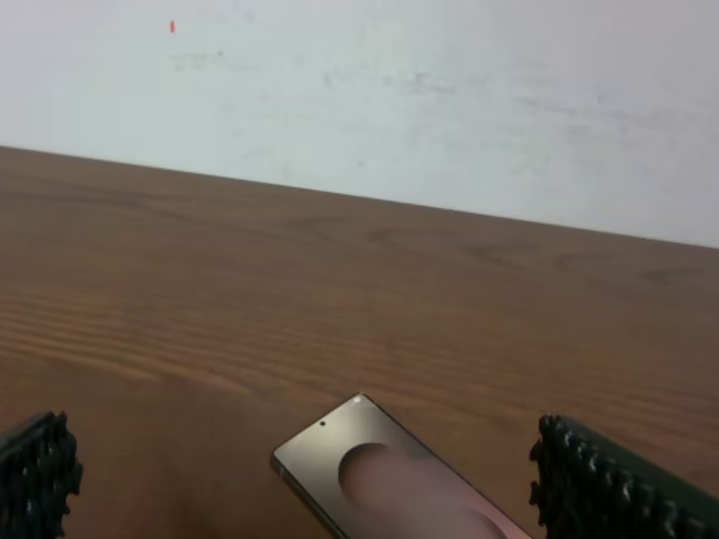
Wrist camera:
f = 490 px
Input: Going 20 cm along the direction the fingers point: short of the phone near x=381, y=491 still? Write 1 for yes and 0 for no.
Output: 0
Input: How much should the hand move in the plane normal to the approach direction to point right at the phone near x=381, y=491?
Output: right 3.6 cm / down 14.8 cm
